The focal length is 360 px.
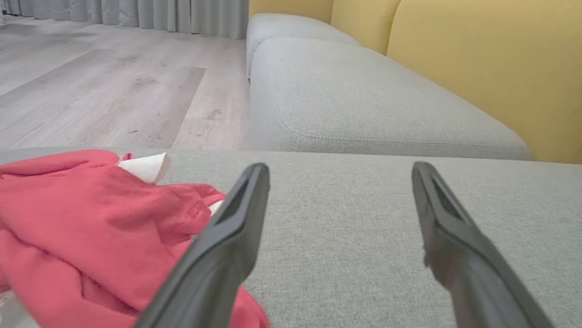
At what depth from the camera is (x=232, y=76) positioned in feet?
7.33

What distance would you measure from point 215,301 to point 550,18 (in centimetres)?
96.0

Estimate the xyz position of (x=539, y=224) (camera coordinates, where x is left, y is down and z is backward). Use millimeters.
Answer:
(-246, 61, -328)

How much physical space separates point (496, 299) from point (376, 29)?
1.83m

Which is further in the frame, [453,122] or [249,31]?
[249,31]

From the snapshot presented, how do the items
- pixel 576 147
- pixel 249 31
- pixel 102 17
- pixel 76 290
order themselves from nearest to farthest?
pixel 76 290, pixel 576 147, pixel 249 31, pixel 102 17

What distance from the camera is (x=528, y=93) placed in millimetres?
767

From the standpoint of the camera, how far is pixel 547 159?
28.29 inches

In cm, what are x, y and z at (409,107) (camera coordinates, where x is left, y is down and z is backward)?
(-25.3, -12.0, -73.8)

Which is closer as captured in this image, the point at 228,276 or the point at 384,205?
the point at 228,276

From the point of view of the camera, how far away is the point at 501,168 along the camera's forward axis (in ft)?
1.51

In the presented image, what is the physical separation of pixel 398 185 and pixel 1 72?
2.12m

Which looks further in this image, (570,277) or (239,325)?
(570,277)

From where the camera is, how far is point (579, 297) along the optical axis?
9.70 inches

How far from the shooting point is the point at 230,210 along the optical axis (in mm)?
87

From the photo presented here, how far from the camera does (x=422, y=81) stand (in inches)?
40.46

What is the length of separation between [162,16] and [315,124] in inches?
128.30

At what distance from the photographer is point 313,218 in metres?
0.32

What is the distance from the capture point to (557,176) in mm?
456

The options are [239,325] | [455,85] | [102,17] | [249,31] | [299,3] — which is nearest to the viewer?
[239,325]

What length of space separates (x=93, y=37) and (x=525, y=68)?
296.6 centimetres

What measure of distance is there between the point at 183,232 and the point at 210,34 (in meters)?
3.54

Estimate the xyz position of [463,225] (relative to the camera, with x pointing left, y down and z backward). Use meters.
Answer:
(-0.040, 0.015, -0.080)
